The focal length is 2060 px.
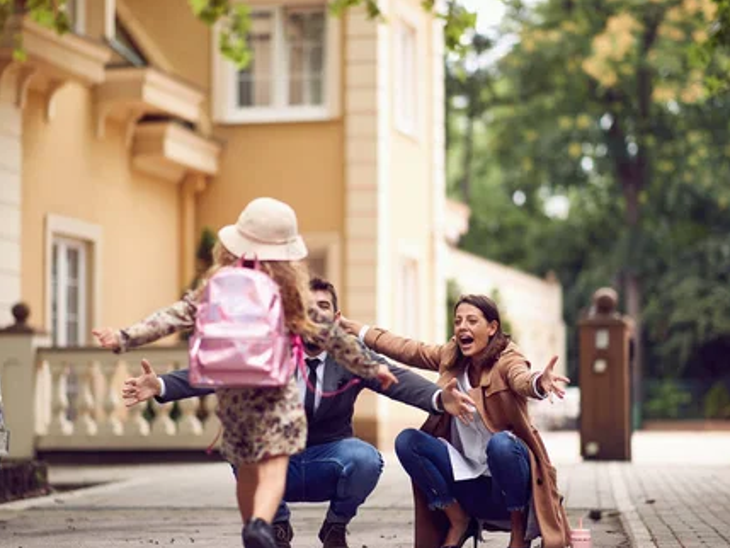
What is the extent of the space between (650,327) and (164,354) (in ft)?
97.8

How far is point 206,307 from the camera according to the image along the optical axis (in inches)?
329

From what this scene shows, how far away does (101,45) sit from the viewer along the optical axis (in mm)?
21932

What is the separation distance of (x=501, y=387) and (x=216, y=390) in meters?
1.89

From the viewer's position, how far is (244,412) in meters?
8.55

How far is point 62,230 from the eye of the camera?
21.9 m

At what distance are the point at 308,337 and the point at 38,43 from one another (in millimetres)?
12268

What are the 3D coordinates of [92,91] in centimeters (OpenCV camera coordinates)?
(-306, -206, 2308)

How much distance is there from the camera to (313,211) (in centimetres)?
2583

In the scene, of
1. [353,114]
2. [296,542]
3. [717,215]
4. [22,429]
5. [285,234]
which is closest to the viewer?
[285,234]

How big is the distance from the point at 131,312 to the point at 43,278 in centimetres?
270

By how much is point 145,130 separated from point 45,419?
4215 millimetres

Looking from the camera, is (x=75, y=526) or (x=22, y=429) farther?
(x=22, y=429)

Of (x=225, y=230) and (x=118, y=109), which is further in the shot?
(x=118, y=109)

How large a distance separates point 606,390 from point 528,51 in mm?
25784

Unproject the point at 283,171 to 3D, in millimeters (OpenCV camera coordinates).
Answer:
(-1033, -1302, 25984)

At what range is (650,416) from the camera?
49.1m

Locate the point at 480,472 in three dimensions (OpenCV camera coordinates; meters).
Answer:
(0.57, 0.97, 10.10)

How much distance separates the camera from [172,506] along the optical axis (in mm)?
14660

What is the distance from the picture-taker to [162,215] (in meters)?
25.4

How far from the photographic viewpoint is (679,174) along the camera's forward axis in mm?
46180

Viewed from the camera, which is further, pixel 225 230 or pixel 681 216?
pixel 681 216

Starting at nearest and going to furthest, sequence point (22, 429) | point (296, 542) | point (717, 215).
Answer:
point (296, 542), point (22, 429), point (717, 215)
